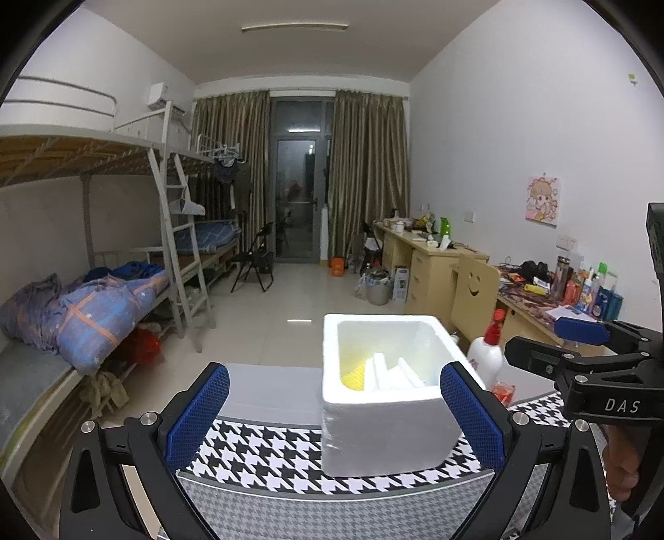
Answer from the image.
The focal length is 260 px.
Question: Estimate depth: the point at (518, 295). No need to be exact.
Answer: ~1.0 metres

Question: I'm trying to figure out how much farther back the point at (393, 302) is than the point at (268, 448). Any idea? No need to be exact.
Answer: ~2.4 metres

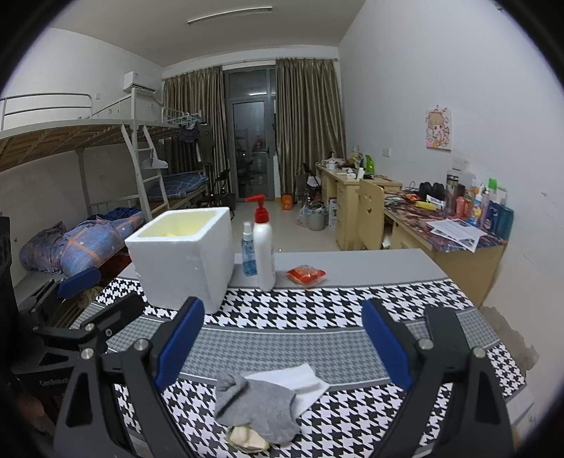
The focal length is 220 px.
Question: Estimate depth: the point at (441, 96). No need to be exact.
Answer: ~0.9 metres

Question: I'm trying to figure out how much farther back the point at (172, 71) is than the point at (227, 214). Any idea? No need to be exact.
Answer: ~2.4 metres

